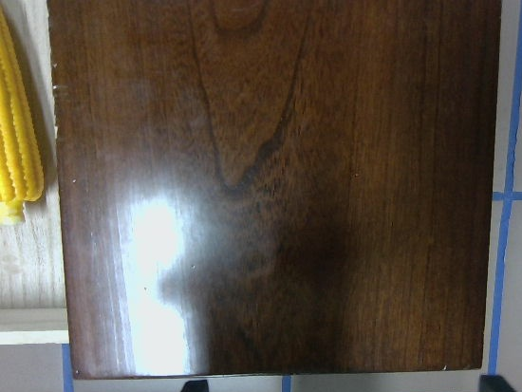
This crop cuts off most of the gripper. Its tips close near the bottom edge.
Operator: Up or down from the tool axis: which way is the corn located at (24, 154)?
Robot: up
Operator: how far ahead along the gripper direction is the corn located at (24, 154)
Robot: 0.243 m
